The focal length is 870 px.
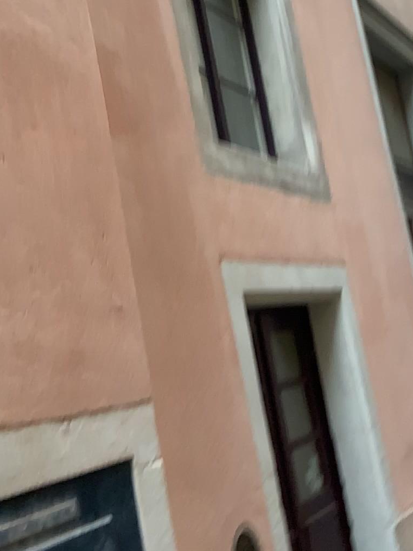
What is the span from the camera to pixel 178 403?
8.40 feet

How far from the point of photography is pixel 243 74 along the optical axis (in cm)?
402

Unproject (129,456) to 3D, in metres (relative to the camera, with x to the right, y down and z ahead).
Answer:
(-0.18, 0.42, 2.07)

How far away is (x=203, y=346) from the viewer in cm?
276

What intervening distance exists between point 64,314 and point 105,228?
0.29 metres

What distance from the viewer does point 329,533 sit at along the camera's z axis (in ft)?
12.6

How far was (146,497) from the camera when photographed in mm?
2094

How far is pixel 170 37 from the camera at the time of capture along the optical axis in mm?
3027

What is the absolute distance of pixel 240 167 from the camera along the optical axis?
3382 millimetres

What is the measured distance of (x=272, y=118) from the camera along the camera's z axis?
406 cm

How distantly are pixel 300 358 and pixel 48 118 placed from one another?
7.73ft

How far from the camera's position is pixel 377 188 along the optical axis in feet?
15.8

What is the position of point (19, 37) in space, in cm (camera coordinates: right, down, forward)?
(-44, -56, 205)

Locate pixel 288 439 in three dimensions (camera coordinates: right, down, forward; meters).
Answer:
(0.36, 0.71, 3.83)
